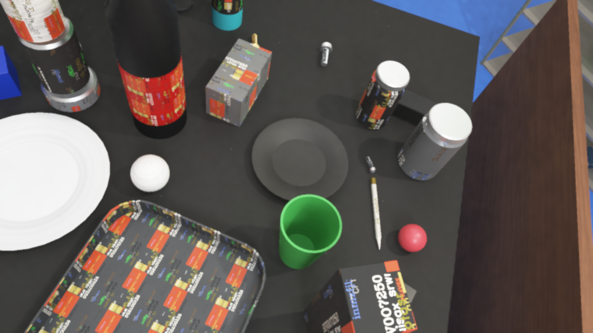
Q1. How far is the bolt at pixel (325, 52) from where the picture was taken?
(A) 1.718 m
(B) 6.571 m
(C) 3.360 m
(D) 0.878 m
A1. (D) 0.878 m

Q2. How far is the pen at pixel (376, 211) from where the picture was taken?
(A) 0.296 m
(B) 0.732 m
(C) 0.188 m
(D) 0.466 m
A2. (B) 0.732 m

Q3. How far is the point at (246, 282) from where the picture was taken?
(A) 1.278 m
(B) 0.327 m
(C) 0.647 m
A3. (C) 0.647 m

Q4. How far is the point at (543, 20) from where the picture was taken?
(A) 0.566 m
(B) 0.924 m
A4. (B) 0.924 m

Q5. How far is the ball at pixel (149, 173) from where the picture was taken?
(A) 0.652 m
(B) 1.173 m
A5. (A) 0.652 m

